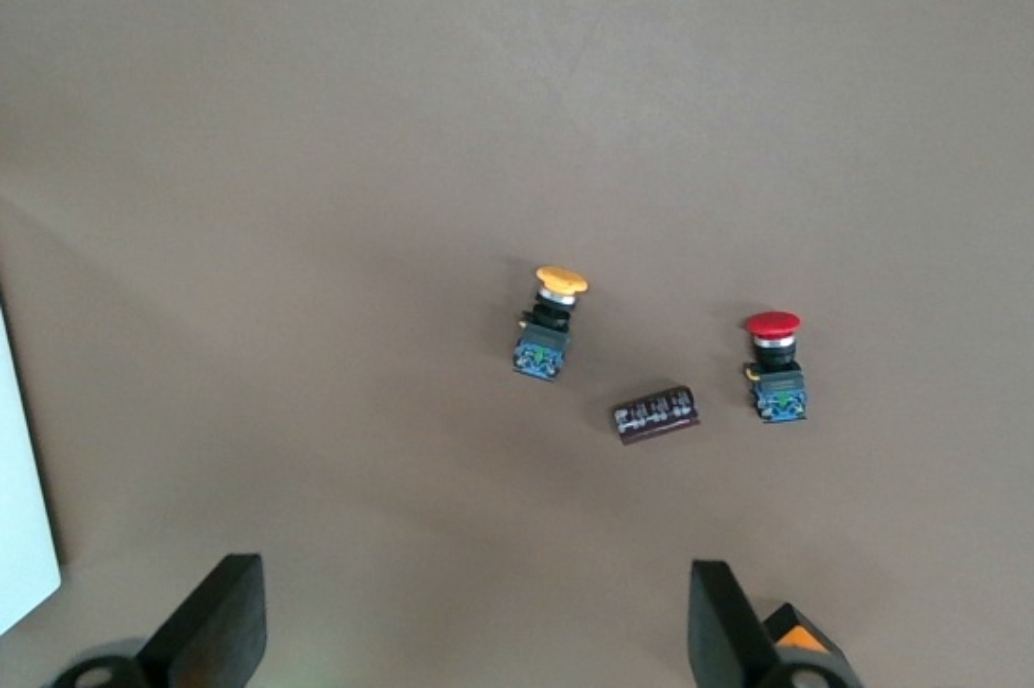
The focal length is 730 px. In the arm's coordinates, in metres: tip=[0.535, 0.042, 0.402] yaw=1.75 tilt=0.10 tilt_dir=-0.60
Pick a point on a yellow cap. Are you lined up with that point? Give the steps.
Yellow cap: pixel (558, 280)
Where the gripper would land: (547, 299)
Error right in the picture ≈ 0.009 m
Error up in the picture ≈ 0.015 m
Picture right, in the arm's axes = (cos(yaw), sin(yaw)) = (cos(1.75), sin(1.75)) = (-0.178, 0.984)
Picture up, in the arm's axes = (-sin(yaw), cos(yaw)) = (-0.984, -0.178)
Move = error right × picture right + error up × picture up = 0.009 × (-0.178, 0.984) + 0.015 × (-0.984, -0.178) = (-0.016, 0.006) m
Goal = tip + move = (0.535, 0.042) + (-0.016, 0.006) = (0.519, 0.048) m
Length of the move = √((-0.016)² + 0.006²) = 0.017 m
Lined up (within 0.02 m)? 0.017 < 0.02, so yes
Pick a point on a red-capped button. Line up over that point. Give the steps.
Red-capped button: pixel (774, 324)
Where the gripper would land: (547, 299)
Error right in the picture ≈ 0.165 m
Error up in the picture ≈ -0.020 m
Picture right, in the arm's axes = (cos(yaw), sin(yaw)) = (cos(1.75), sin(1.75)) = (-0.178, 0.984)
Picture up, in the arm's axes = (-sin(yaw), cos(yaw)) = (-0.984, -0.178)
Move = error right × picture right + error up × picture up = 0.165 × (-0.178, 0.984) + (-0.020) × (-0.984, -0.178) = (-0.010, 0.166) m
Goal = tip + move = (0.535, 0.042) + (-0.010, 0.166) = (0.525, 0.208) m
Length of the move = √((-0.010)² + 0.166²) = 0.166 m
Already lined up (within 0.02 m)? 0.166 ≥ 0.02, so no
